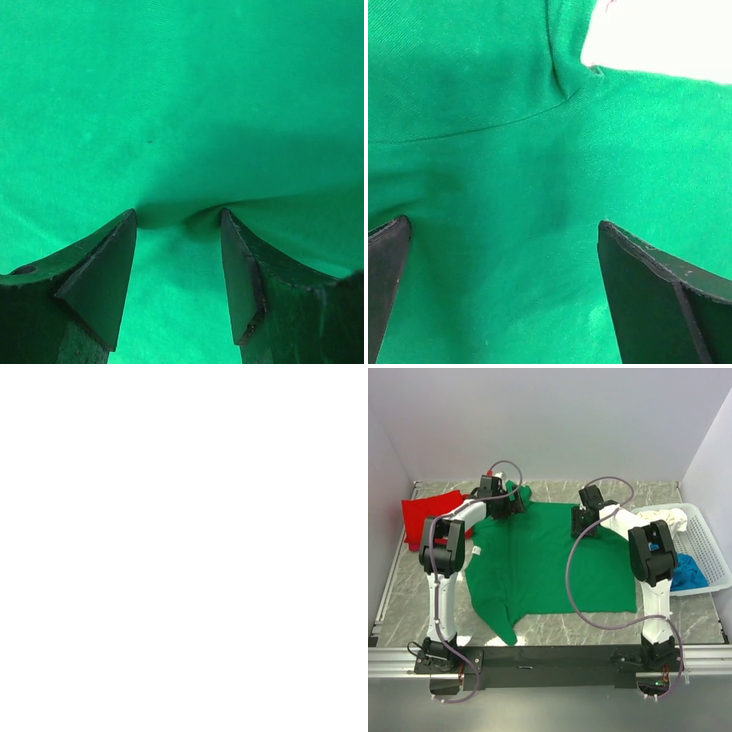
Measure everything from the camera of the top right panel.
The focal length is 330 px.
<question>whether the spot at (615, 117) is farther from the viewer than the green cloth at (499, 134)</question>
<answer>yep</answer>
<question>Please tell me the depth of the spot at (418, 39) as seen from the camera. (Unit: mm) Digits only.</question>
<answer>133</answer>
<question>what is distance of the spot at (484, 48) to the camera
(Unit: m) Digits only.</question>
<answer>0.146</answer>
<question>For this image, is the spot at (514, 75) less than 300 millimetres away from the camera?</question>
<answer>yep</answer>
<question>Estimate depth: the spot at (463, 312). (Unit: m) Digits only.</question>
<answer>0.165</answer>
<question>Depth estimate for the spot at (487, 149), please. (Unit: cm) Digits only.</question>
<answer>15.8</answer>
